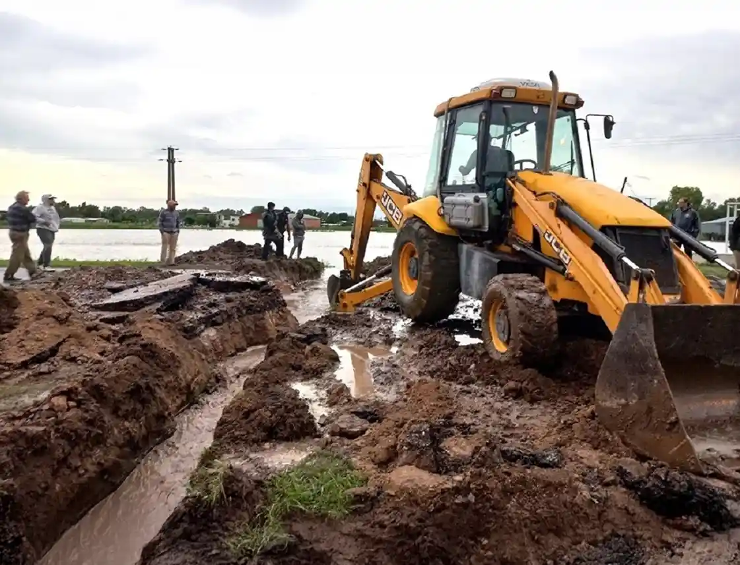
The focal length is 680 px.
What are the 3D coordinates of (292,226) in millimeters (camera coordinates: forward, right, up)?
(20047, -2293, 1652)

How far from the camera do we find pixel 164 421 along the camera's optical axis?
5.34m

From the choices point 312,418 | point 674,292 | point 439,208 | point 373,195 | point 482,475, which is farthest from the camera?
point 373,195

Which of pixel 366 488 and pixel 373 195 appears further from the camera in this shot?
pixel 373 195

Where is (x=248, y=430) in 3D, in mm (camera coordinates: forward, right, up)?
(4793, -855, -1041)

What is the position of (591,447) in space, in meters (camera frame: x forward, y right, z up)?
(4.49, 1.46, -1.09)

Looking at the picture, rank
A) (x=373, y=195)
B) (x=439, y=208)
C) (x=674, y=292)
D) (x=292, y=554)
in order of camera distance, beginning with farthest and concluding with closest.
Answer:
1. (x=373, y=195)
2. (x=439, y=208)
3. (x=674, y=292)
4. (x=292, y=554)

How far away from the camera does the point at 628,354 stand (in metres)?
4.60

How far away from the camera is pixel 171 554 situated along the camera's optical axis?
305 centimetres

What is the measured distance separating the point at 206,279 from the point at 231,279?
37 centimetres

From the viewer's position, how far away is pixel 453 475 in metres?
3.67

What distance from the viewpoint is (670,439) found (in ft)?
13.8

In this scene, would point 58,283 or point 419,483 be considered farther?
point 58,283

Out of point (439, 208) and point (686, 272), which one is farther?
point (439, 208)

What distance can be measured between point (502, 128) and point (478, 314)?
3.25 m

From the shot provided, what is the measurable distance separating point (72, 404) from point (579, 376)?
429 centimetres

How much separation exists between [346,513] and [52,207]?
13.1 meters

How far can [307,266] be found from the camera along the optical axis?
59.2 ft

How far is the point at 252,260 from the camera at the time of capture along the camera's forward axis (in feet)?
53.8

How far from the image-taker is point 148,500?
427cm

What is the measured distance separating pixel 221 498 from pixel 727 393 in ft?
12.5

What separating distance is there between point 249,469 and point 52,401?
4.56 feet

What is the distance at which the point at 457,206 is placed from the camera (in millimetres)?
7930
